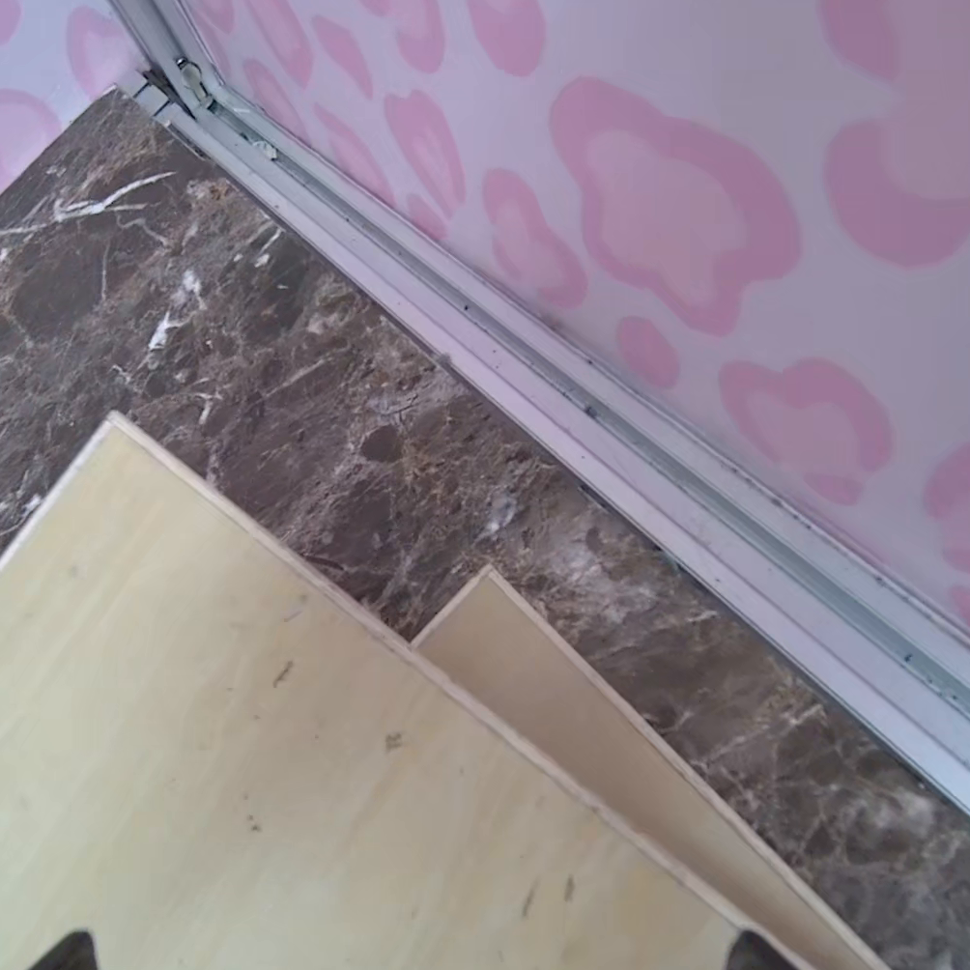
The estimated depth of the pale plywood board at (492,643) from the camera is 21.4 cm.
Measured against the claw, the pale plywood board at (492,643) lies right.
